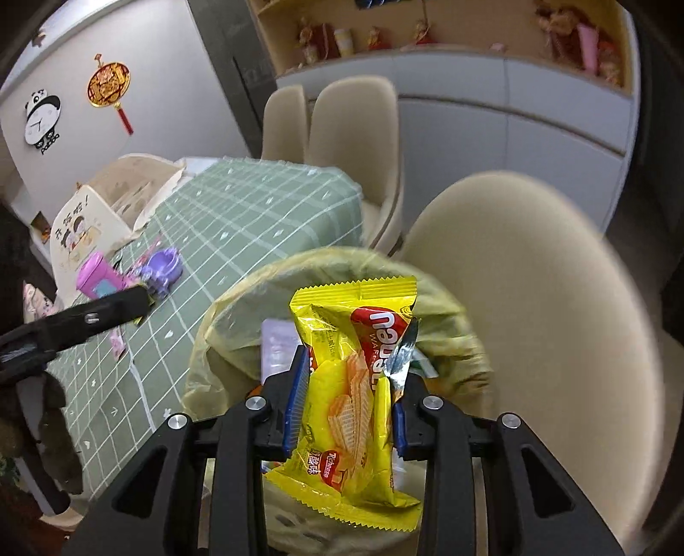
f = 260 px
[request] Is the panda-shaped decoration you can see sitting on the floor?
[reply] No, it is up on the wall.
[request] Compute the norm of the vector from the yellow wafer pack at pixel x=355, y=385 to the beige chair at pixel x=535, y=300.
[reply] 11.5 cm
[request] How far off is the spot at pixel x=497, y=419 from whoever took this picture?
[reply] 6.5 cm
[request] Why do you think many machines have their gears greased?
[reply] Grease reduces friction and wear between the gear teeth as they turn.
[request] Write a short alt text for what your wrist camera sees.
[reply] A gripper holds a yellow snack packet over a lined trash bin beside a dining table and chairs.
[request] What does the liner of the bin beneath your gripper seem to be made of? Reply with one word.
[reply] Plastic
